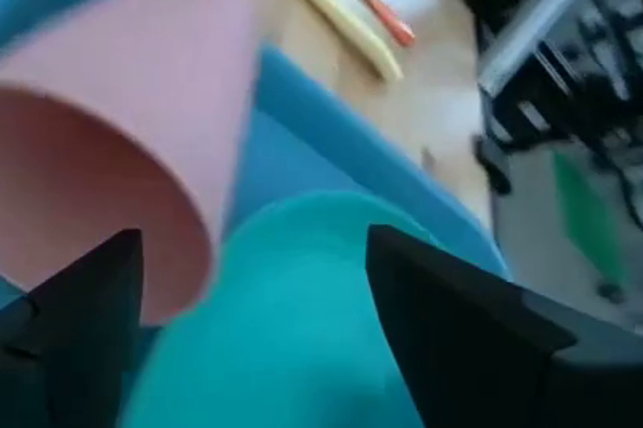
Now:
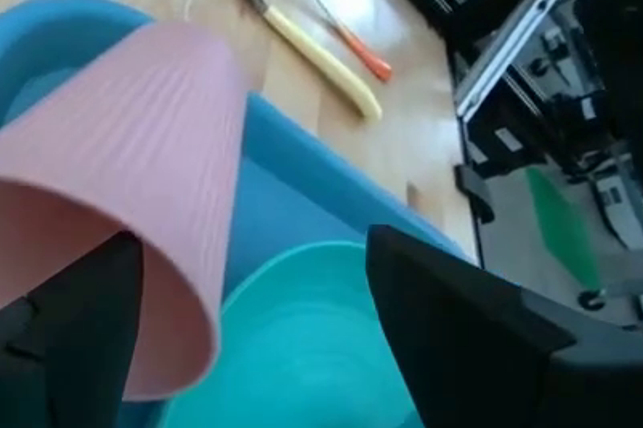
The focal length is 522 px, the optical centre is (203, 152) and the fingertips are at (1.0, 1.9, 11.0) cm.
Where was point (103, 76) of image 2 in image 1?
[122, 9]
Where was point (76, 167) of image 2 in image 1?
[96, 86]
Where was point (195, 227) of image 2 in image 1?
[202, 155]
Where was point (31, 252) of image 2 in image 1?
[47, 173]
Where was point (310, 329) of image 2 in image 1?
[310, 276]
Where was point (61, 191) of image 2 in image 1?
[83, 108]
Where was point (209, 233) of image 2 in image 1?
[216, 163]
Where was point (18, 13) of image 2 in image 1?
out of view
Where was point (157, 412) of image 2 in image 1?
[154, 338]
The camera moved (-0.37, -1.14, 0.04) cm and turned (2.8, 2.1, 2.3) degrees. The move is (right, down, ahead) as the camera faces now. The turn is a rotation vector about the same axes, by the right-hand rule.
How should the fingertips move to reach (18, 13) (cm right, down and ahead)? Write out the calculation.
Same point in image 1: out of view, so can't triangulate
Estimated depth ≈ 17.7 cm
Right of the camera = (x − centre x) × depth / focal length = (18 − 203) × 17.7 / 522 = -6.3 cm
Down from the camera = (y − centre y) × depth / focal length = (13 − 152) × 17.7 / 522 = -4.7 cm
Offset = (right, down, depth) − fingertips = (-6.3, -4.7, 17.7) − (1.0, 1.9, 11.0) = (-7.3, -6.6, 6.7) cm
Between the fingers? no
